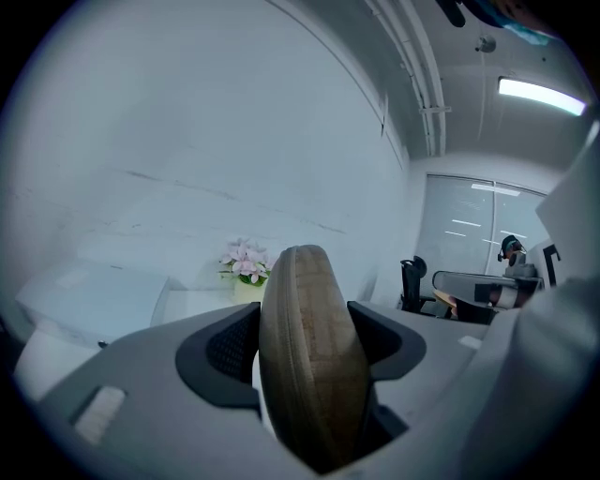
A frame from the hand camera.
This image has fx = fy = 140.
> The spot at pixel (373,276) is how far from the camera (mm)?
1401 millimetres.
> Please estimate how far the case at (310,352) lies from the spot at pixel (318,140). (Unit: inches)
Straight line: 27.9 inches.
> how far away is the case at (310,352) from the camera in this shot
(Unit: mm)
That's 58 millimetres.
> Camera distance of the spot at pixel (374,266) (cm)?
It's roughly 135.0 centimetres from the lens.
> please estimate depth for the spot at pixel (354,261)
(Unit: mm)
Looks like 1008 millimetres.
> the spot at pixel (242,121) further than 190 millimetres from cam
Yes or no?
yes
